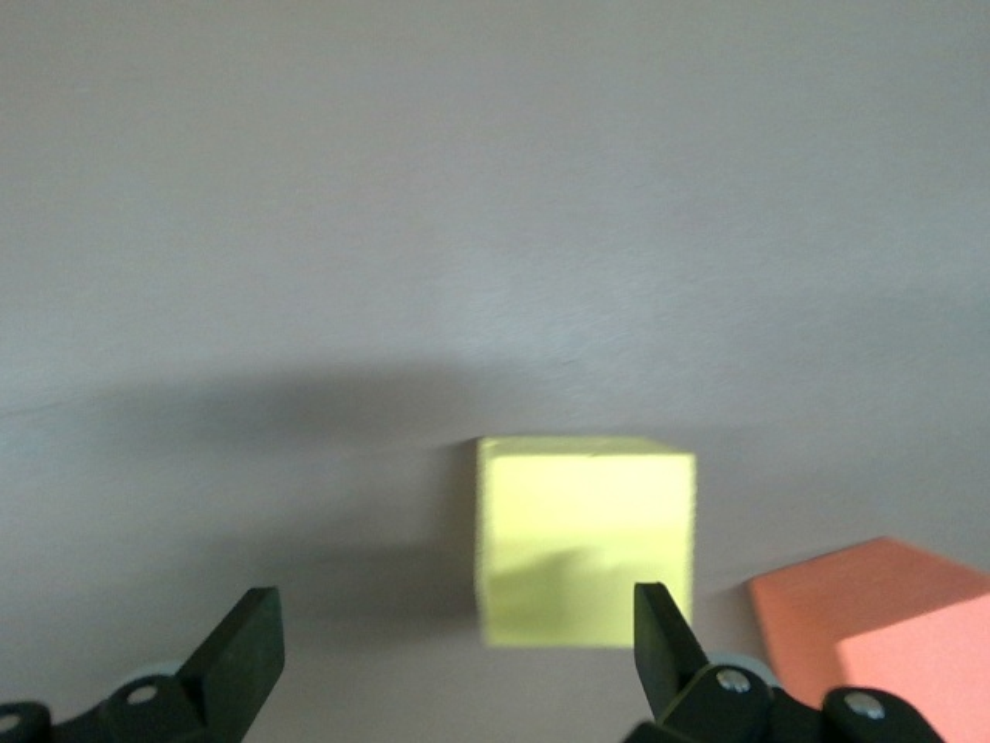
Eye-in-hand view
Would a small leftward step of the gripper, as seen by the wrist camera, shrink its side-to-side gap to the orange block at column 888, row 615? no
Once the picture is given a quarter turn to the right, is the yellow block at column 585, row 519 positioned lower or higher than the orange block at column 888, row 615? higher
